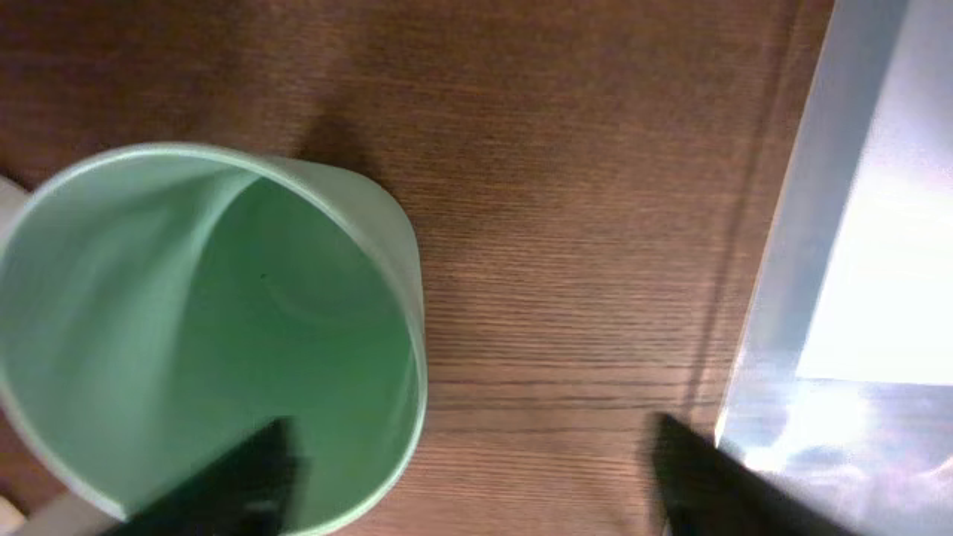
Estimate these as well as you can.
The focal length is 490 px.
Operator: Could you estimate how far the mint cup at (213, 295) is from the fingertips of the gripper? (Unit: cm)
Robot: Distance from the fingertips to the mint cup at (213, 295): 10.3 cm.
